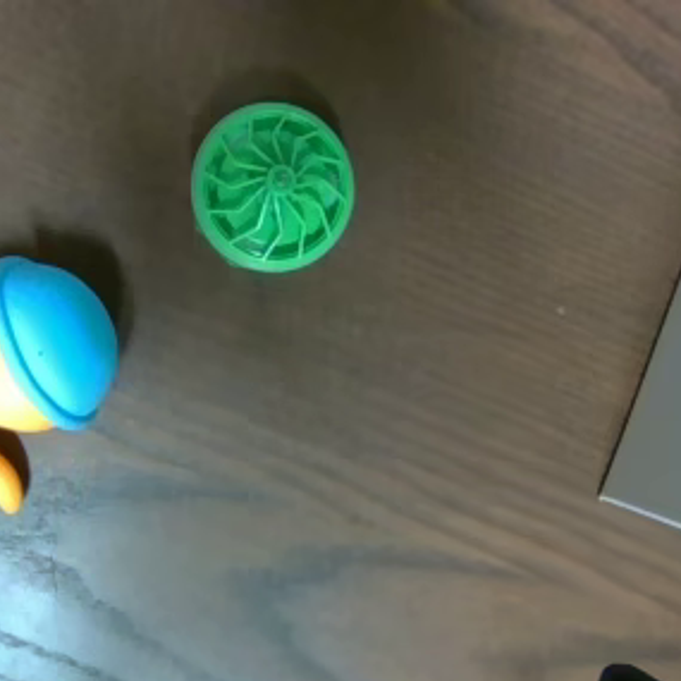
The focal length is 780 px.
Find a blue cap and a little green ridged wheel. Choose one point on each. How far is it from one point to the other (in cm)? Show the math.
Blue cap: at (48, 318), depth ≈ 21.6 cm
Little green ridged wheel: at (273, 182), depth ≈ 23.8 cm
Offset in the image plane ≈ 7.7 cm
Depth offset = 23.8 − 21.6 = 2.2 cm
Straight-line distance = √(offset in the image plane² + depth offset²) = √(7.7² + 2.2²) = 8.0 cm
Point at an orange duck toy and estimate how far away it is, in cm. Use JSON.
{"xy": [17, 373], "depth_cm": 21.3}
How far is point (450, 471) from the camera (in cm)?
28.8
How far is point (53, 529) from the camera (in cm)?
27.0
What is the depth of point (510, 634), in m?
0.30
